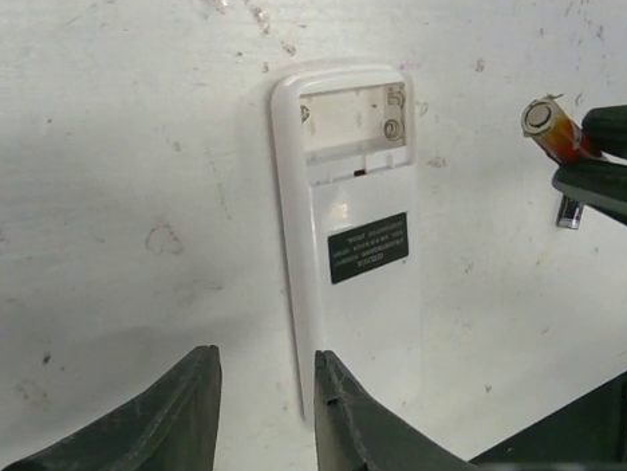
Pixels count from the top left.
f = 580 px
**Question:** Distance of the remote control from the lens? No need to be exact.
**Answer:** 8 in.

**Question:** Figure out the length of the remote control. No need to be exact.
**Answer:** 5 in.

